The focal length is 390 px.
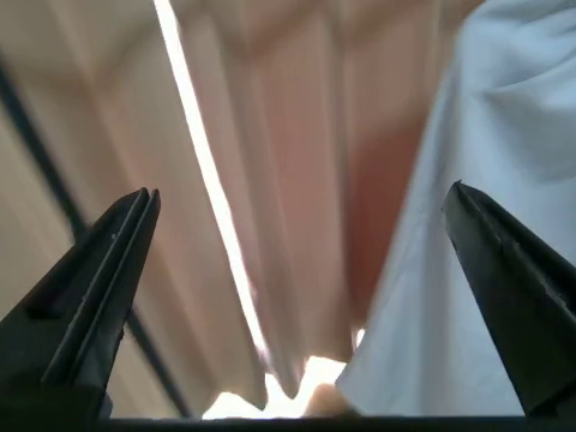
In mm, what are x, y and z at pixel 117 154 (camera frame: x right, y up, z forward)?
(-266, 97, 600)

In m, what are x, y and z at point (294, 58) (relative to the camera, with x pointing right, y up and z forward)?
(0.009, 0.231, 0.574)

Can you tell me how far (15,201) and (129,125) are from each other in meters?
0.19

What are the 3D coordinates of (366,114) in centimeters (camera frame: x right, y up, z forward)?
(14.0, 18.2, 70.6)

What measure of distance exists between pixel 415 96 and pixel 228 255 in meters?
0.44

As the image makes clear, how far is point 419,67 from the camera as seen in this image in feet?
2.20

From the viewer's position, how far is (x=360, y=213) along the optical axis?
0.82 m

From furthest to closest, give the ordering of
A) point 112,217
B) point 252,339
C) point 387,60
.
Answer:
point 252,339 > point 387,60 > point 112,217

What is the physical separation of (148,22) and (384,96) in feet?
1.36

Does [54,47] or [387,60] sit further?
[387,60]

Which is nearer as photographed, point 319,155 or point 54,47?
point 54,47

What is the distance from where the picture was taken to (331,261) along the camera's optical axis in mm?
841

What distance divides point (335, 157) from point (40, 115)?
44.1 cm

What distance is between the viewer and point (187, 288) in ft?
2.60

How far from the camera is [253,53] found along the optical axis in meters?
0.58

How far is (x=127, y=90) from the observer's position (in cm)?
51.9

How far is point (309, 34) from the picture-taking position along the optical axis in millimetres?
548

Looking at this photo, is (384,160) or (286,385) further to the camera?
(286,385)

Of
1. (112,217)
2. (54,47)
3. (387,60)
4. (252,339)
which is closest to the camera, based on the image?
(112,217)

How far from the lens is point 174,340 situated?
0.85 meters

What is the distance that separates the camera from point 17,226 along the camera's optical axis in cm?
56.5

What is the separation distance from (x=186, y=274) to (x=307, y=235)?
253 millimetres

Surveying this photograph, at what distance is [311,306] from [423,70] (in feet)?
1.87
